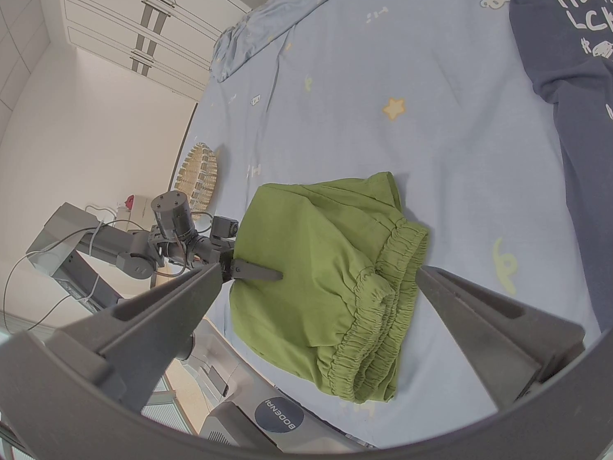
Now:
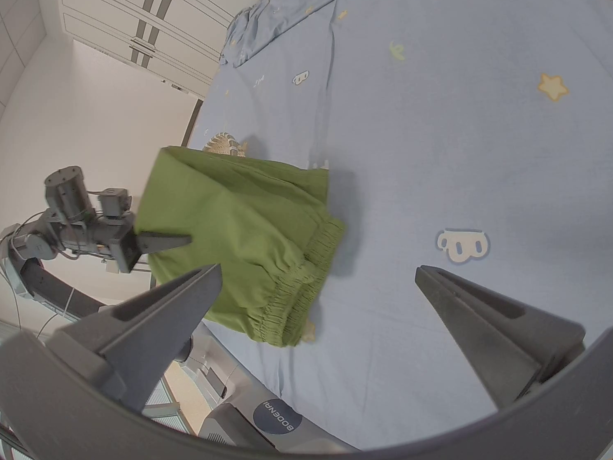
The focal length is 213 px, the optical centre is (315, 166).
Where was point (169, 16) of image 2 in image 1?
[165, 32]
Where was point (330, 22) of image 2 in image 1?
[279, 52]
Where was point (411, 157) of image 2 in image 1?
[297, 163]
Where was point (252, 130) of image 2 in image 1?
[223, 140]
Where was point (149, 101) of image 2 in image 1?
[150, 106]
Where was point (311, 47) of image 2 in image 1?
[265, 74]
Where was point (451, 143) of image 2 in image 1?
[317, 154]
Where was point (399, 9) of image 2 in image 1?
[319, 45]
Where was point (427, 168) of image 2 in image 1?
[303, 170]
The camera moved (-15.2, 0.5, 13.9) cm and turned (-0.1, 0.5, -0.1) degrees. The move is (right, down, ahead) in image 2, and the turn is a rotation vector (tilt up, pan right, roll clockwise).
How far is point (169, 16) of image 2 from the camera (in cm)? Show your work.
Same point in image 1: (165, 32)
Lens distortion: too large to triangulate
Depth ~ 113.3 cm
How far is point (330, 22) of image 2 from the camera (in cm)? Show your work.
Same point in image 1: (279, 52)
Lens distortion: too large to triangulate
Depth ~ 47.2 cm
